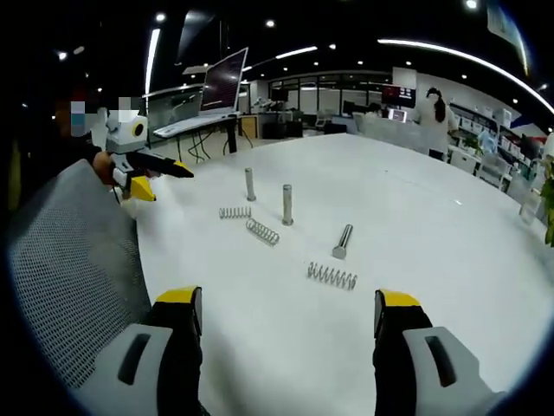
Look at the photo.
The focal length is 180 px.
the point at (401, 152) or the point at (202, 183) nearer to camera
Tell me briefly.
Pretty sure it's the point at (202, 183).
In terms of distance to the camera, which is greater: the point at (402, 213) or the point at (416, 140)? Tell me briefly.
That would be the point at (416, 140).
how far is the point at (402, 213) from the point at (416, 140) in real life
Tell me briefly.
They're about 126.2 cm apart.
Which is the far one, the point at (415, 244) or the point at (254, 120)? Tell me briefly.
The point at (254, 120) sits farther back.
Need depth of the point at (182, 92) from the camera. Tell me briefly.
Depth: 399.5 cm.
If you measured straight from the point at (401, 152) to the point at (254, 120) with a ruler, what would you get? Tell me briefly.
My estimate is 489.9 cm.
